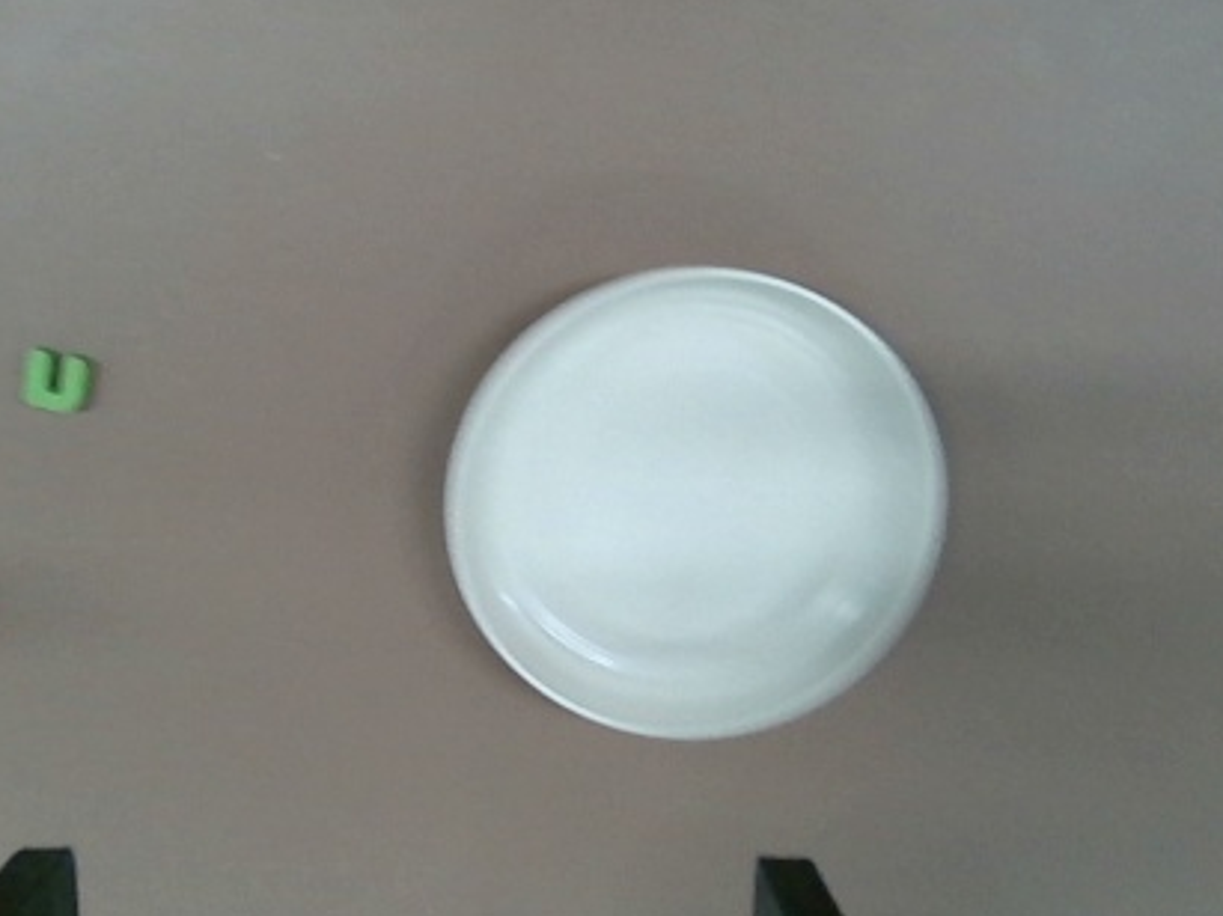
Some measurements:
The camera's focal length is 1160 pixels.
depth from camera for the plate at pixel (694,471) 479 mm
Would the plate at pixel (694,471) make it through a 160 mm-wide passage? no
